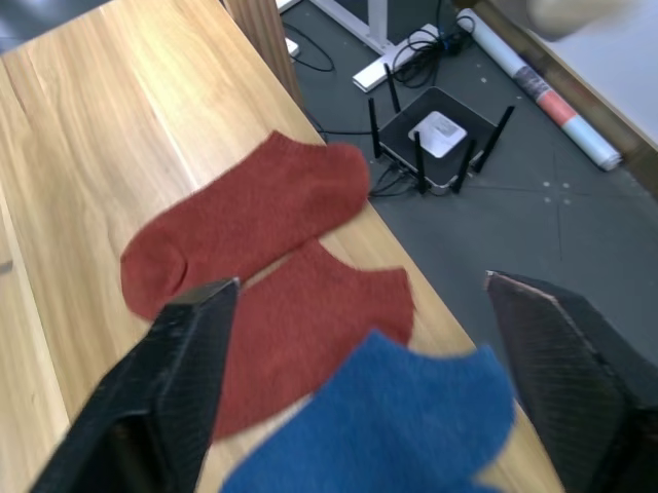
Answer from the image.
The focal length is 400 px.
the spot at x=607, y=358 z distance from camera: 6.4cm
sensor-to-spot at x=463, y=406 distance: 21.5cm
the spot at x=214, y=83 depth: 34.5cm
